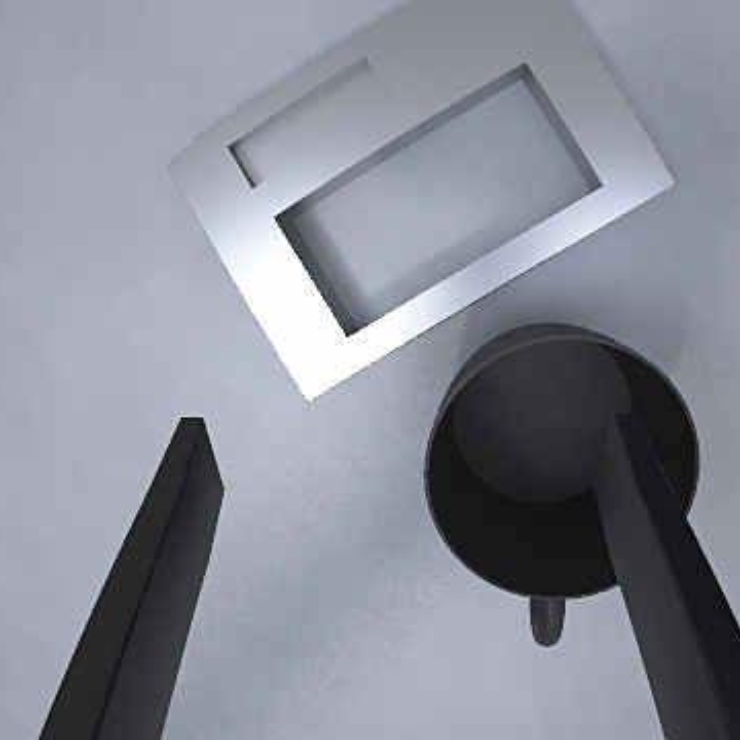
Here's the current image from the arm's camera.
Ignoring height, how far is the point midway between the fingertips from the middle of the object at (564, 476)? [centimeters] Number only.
5
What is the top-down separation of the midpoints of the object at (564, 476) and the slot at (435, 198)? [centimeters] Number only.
10
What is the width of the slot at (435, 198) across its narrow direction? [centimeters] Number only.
5
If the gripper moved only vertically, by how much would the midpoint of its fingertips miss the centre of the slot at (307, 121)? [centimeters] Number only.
10
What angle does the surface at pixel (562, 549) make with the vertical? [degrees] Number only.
3
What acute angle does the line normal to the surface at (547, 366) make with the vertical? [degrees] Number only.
0
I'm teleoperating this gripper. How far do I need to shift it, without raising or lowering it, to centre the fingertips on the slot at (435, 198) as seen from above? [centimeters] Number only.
6
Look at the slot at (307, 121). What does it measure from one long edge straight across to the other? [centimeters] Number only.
2
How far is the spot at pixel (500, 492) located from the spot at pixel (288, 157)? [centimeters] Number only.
16
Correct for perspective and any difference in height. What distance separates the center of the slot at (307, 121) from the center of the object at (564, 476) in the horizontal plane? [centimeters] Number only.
15
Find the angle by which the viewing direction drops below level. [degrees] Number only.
76
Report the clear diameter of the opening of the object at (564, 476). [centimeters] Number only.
8
